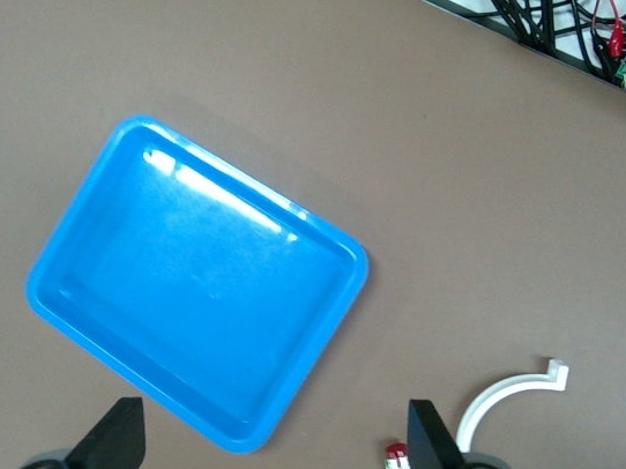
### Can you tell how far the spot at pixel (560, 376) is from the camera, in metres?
The scene depth at the spot at pixel (560, 376) is 0.438 m.

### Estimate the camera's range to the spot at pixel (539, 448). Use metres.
The camera sees the spot at pixel (539, 448) at a depth of 0.455 m.

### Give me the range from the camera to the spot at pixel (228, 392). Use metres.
The z-distance from the camera to the spot at pixel (228, 392) is 0.497 m.

